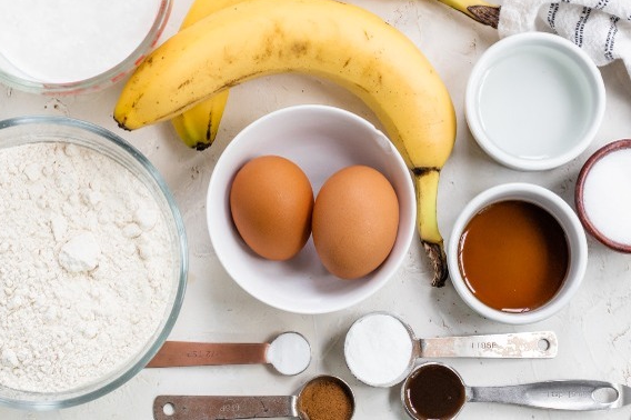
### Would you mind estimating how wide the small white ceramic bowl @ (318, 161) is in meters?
0.108 meters

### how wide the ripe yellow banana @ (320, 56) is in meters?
0.037 meters

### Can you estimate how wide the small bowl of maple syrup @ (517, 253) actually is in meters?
0.073 meters

